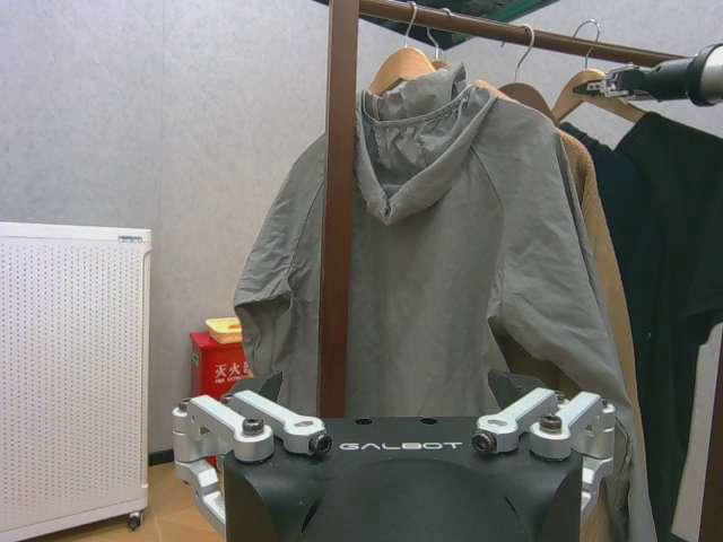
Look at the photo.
Which sits in front relative to the camera, the small red box at x=217, y=361 or the surface at x=60, y=433? -> The surface at x=60, y=433.
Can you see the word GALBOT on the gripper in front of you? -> Yes, GALBOT is printed on the dark body of the gripper.
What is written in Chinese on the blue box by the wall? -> The box is red; it reads 灭火, with more hidden.
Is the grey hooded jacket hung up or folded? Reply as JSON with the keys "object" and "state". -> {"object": "grey hooded jacket", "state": "hung up"}
